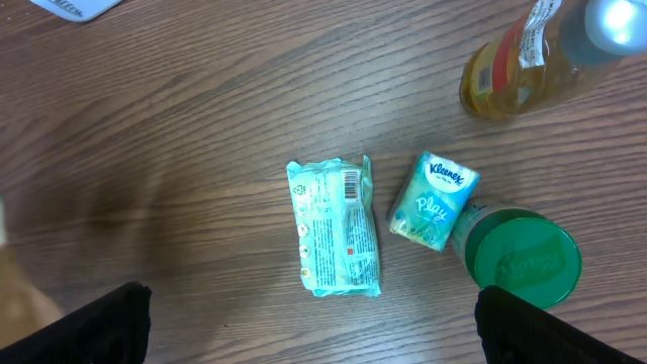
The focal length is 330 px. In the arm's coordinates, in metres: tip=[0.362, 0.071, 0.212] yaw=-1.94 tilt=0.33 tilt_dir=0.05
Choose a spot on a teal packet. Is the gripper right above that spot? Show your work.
Teal packet: pixel (331, 183)
Going straight down, the gripper lands at: (353, 192)
Offset right in the picture ~ -0.020 m
Offset up in the picture ~ 0.007 m
Picture right, in the arm's axes = (cos(yaw), sin(yaw)) = (cos(-1.94), sin(-1.94)) = (-0.361, -0.933)
Picture up, in the arm's axes = (-sin(yaw), cos(yaw)) = (0.933, -0.361)
Move = offset right * picture right + offset up * picture up = -0.020 * (-0.361, -0.933) + 0.007 * (0.933, -0.361) = (0.014, 0.016) m
Goal = tip + move = (0.362, 0.071) + (0.014, 0.016) = (0.376, 0.087) m
Length of the move = sqrt(0.014**2 + 0.016**2) = 0.021 m
Lined up (within 0.02 m)? 0.021 >= 0.02, so no
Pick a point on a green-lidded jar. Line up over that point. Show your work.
Green-lidded jar: pixel (518, 252)
Going straight down, the gripper lands at: (353, 192)
Offset right in the picture ~ 0.112 m
Offset up in the picture ~ -0.026 m
Picture right, in the arm's axes = (cos(yaw), sin(yaw)) = (cos(-1.94), sin(-1.94)) = (-0.361, -0.933)
Picture up, in the arm's axes = (-sin(yaw), cos(yaw)) = (0.933, -0.361)
Move = offset right * picture right + offset up * picture up = 0.112 * (-0.361, -0.933) + (-0.026) * (0.933, -0.361) = (-0.065, -0.095) m
Goal = tip + move = (0.362, 0.071) + (-0.065, -0.095) = (0.297, -0.024) m
Length of the move = sqrt((-0.065)**2 + (-0.095)**2) = 0.115 m
Lined up already (within 0.02 m)? 0.115 >= 0.02, so no
